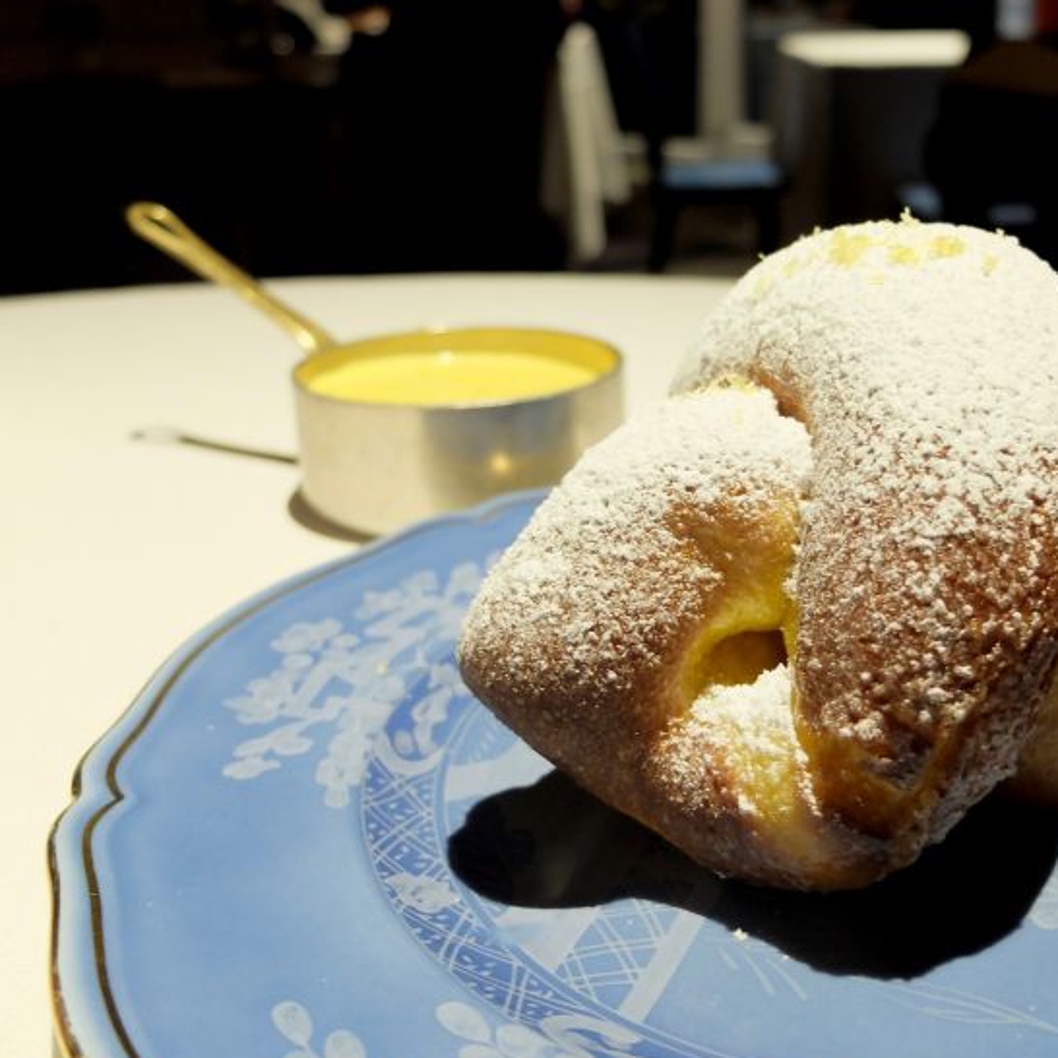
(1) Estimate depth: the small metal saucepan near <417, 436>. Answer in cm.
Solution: About 38.4cm from the camera.
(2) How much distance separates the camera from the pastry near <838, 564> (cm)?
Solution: Its depth is about 27.2cm.
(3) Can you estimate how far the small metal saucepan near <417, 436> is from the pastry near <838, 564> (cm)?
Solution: Around 13.4cm.
